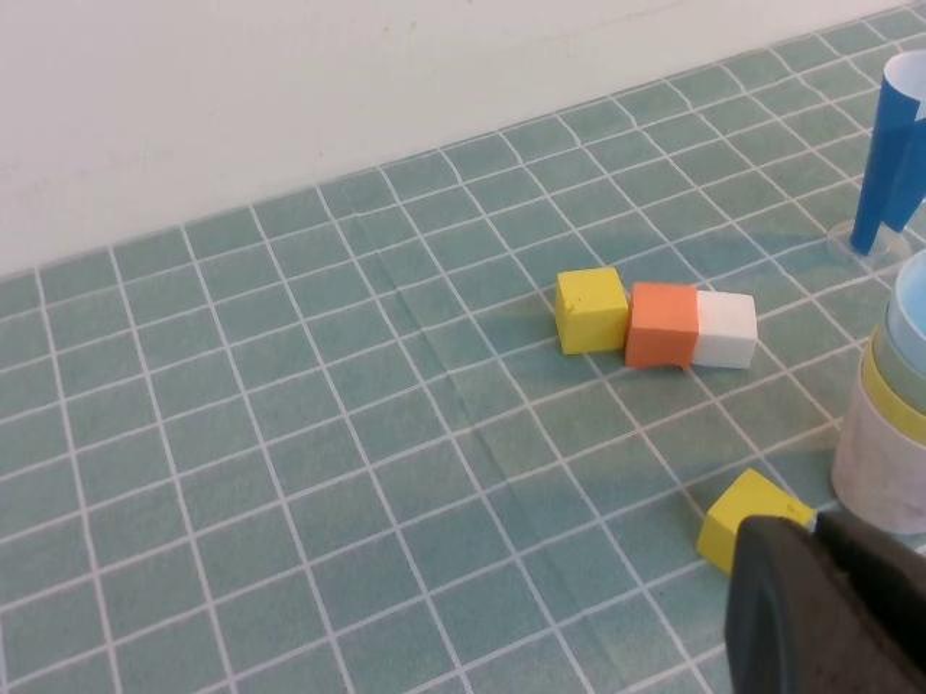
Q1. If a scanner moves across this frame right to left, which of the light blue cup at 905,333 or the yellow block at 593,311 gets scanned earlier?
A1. The light blue cup

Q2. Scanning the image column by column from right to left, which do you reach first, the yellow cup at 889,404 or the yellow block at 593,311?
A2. The yellow cup

